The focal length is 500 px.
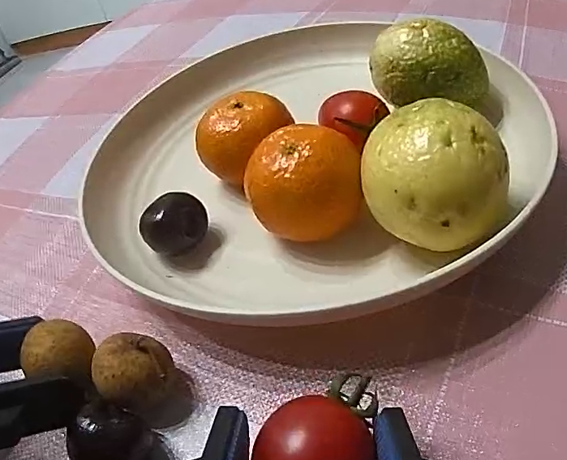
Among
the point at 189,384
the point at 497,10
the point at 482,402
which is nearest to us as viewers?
the point at 482,402

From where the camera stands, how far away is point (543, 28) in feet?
0.954

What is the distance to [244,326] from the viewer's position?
0.549 ft

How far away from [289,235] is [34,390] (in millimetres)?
99

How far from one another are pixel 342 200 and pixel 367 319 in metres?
0.040

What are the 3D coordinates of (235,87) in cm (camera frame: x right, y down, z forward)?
(-2.7, -8.1, 27.1)

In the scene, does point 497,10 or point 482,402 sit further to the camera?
point 497,10

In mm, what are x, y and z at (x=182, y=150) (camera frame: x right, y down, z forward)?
(-51, -41, 245)

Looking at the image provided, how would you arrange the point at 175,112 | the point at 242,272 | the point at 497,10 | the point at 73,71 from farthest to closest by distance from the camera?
1. the point at 73,71
2. the point at 497,10
3. the point at 175,112
4. the point at 242,272

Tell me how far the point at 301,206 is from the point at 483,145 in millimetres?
63

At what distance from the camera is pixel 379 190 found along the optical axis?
147mm

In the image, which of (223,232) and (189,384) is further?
(223,232)

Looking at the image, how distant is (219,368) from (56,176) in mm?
180

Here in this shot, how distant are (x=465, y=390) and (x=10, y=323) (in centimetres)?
15.5

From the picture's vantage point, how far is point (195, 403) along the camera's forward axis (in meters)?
0.150

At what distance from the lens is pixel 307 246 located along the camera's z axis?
0.183m

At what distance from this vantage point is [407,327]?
0.503 ft

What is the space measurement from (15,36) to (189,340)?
265.2 centimetres

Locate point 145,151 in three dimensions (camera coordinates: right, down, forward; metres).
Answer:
(-0.069, -0.041, 0.241)

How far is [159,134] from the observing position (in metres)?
0.251

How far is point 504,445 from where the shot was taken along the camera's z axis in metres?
0.119

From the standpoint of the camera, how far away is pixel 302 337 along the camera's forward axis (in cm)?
16.0

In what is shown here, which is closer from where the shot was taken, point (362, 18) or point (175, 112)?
point (175, 112)
